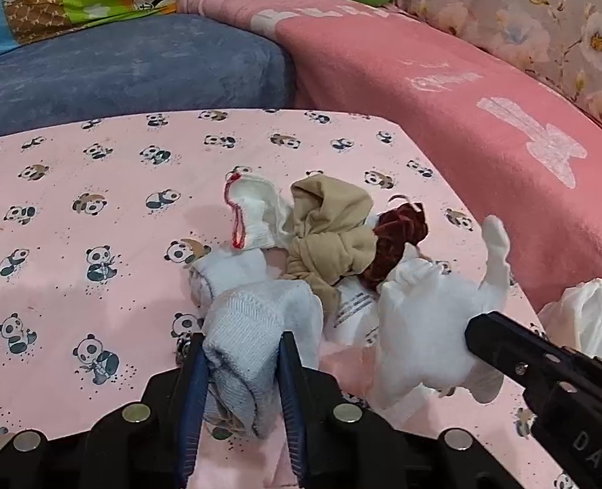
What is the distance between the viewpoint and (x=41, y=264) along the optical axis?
0.800ft

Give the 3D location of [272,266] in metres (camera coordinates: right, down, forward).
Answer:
(-0.020, 0.015, 0.255)

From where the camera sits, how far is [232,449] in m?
0.193

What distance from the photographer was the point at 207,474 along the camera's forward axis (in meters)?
0.179

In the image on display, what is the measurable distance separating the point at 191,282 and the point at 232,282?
40 millimetres

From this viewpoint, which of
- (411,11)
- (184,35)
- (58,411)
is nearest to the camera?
(58,411)

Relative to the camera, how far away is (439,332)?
15.8cm

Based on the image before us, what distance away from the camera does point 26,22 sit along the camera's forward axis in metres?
0.526

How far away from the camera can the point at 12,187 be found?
293 millimetres

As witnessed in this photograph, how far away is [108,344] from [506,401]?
0.306 metres

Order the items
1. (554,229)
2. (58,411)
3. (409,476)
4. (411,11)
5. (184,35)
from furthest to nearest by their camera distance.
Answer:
(411,11) → (184,35) → (554,229) → (58,411) → (409,476)

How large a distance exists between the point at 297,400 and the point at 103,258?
0.236 m

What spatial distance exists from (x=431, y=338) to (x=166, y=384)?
0.118m

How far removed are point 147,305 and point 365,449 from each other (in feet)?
0.705

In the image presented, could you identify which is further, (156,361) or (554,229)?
(554,229)

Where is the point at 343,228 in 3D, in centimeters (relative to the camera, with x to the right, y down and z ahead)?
(2.9, -1.1, 25.1)

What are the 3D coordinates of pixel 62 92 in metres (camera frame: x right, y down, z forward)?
(-0.352, -0.237, 0.437)

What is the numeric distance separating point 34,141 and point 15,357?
29.3 cm

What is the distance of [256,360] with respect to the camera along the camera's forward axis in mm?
116

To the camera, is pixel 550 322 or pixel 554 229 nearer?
pixel 550 322

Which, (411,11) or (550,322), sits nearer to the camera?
(550,322)

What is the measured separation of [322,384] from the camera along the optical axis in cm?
9.4

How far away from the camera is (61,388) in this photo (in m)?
0.187
